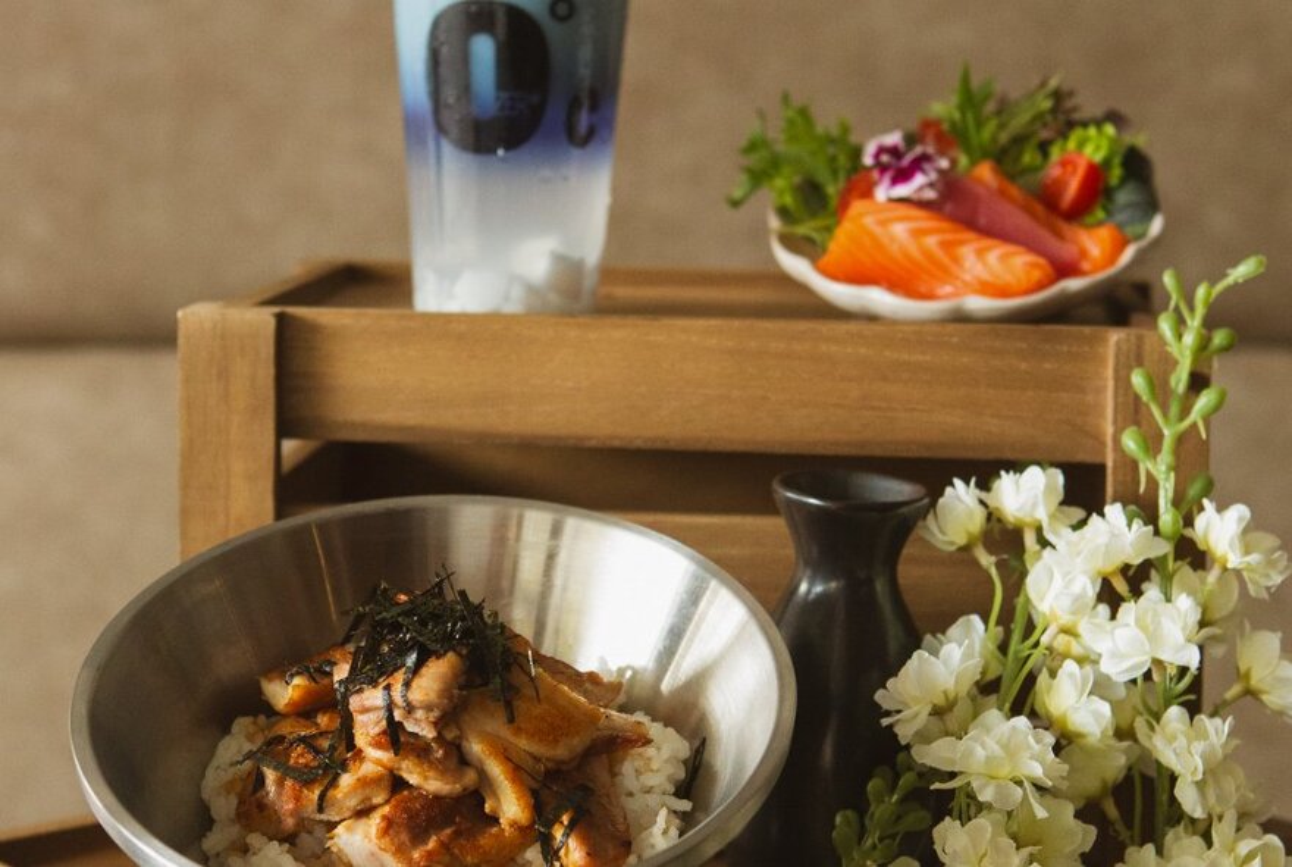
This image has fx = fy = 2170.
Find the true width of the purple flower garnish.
approximately 2.7 centimeters

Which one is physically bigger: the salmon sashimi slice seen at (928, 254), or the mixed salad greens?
the mixed salad greens

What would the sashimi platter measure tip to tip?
approximately 14.3 centimeters

